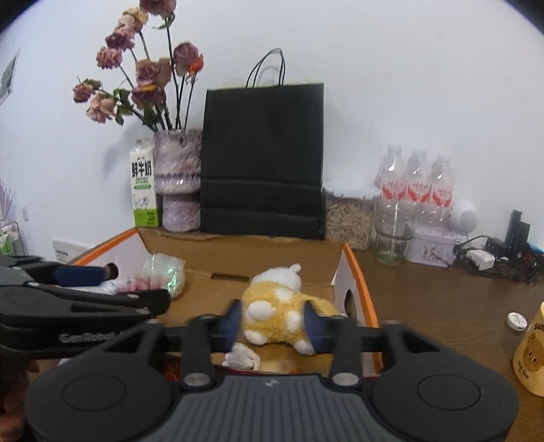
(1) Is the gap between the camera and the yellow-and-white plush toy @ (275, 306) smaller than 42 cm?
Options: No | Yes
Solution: Yes
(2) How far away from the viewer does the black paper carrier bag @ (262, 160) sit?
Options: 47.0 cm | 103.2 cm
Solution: 47.0 cm
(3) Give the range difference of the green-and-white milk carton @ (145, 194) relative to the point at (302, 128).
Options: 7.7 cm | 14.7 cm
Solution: 14.7 cm
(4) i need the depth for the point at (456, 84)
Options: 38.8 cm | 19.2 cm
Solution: 38.8 cm
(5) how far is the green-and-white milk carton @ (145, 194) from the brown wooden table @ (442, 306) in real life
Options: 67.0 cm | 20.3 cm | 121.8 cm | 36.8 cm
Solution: 67.0 cm
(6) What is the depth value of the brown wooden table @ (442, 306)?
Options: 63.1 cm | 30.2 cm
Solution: 30.2 cm
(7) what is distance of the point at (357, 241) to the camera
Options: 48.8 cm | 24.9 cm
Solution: 48.8 cm
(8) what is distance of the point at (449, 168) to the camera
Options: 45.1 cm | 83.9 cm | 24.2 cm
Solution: 45.1 cm
